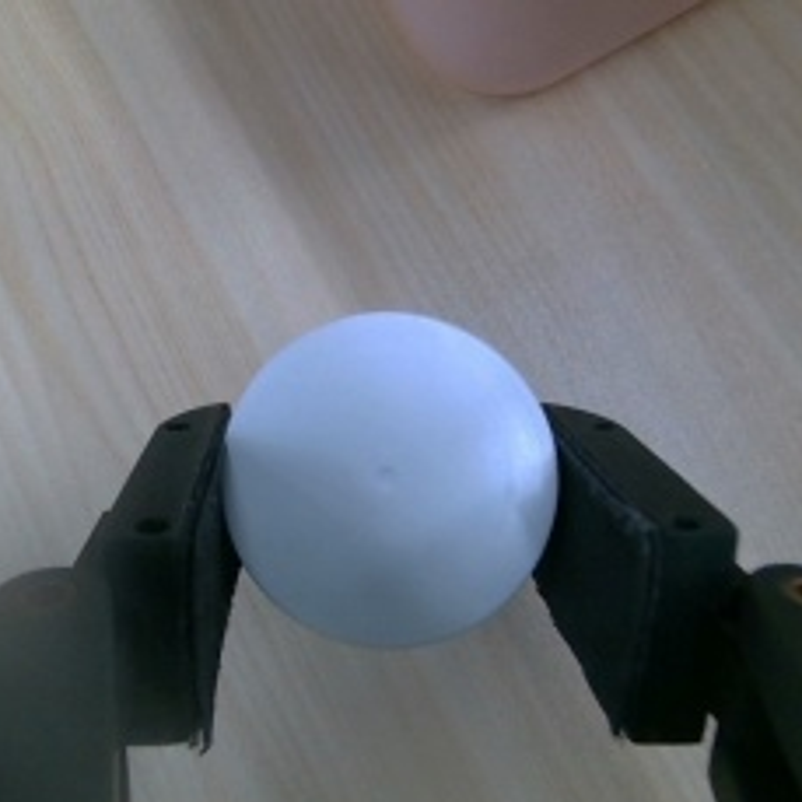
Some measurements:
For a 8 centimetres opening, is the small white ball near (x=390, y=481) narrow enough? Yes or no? Yes
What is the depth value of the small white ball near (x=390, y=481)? 9 centimetres
